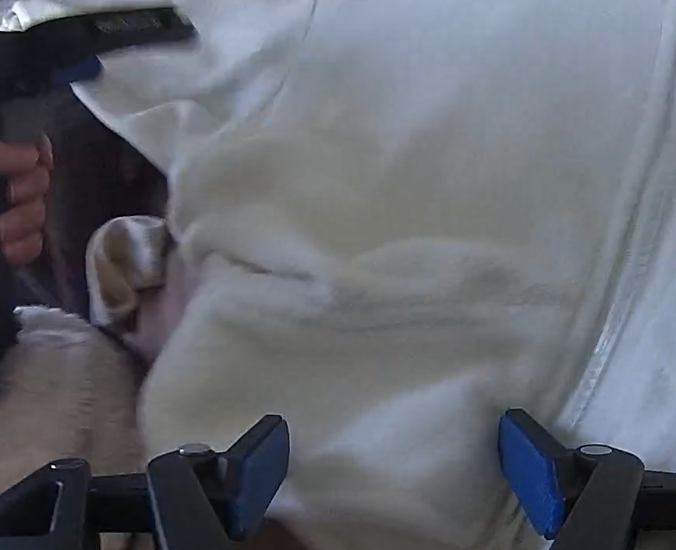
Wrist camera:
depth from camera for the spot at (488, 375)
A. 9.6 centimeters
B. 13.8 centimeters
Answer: B. 13.8 centimeters
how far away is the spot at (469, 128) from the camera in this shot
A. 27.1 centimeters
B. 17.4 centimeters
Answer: B. 17.4 centimeters
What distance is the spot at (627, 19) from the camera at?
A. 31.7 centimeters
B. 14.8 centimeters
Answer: B. 14.8 centimeters
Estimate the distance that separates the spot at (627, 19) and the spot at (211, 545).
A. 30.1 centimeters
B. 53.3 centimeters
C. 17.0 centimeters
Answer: C. 17.0 centimeters
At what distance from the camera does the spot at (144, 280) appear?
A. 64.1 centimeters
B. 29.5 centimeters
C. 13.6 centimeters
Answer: B. 29.5 centimeters
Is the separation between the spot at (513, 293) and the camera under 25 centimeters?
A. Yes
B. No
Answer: A. Yes
